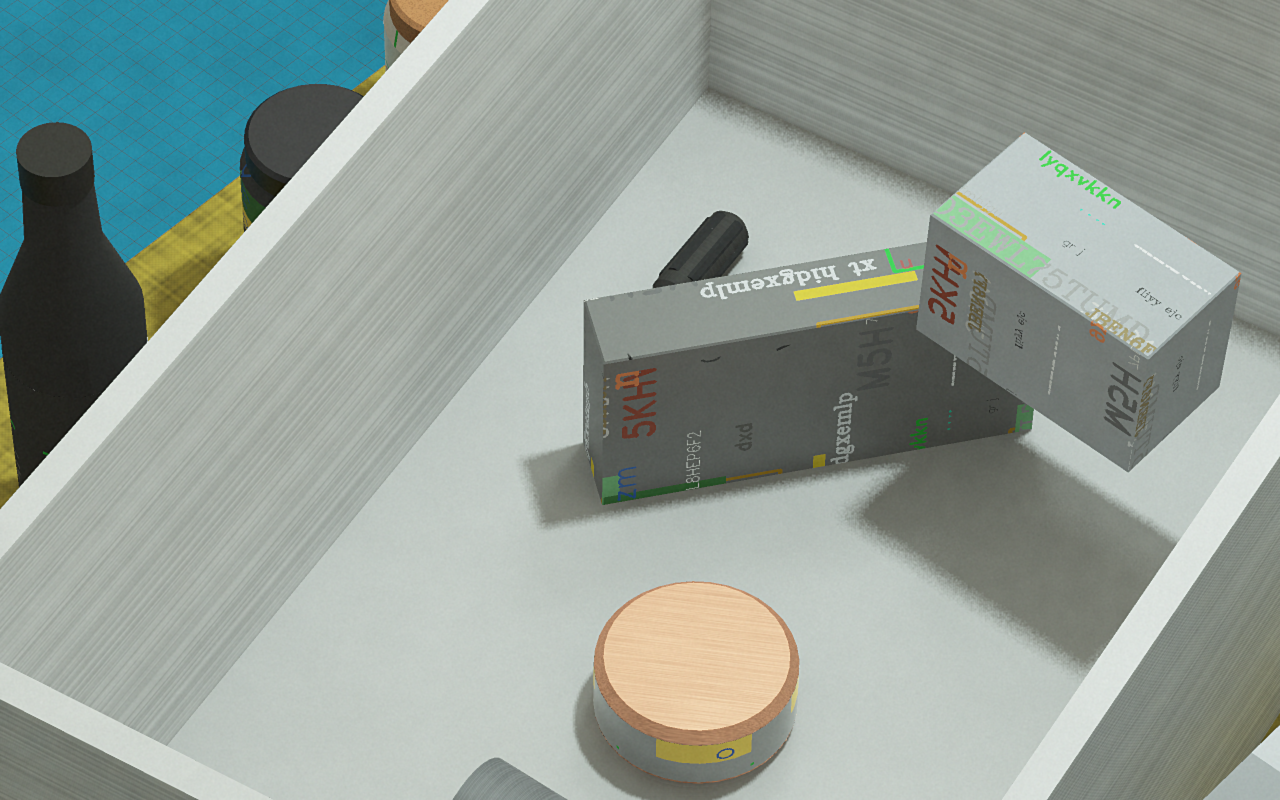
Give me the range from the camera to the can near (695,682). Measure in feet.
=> 7.0 feet
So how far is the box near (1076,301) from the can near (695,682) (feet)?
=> 0.7 feet
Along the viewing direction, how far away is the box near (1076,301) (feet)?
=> 6.9 feet
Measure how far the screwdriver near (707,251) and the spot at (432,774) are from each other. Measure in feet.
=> 1.0 feet
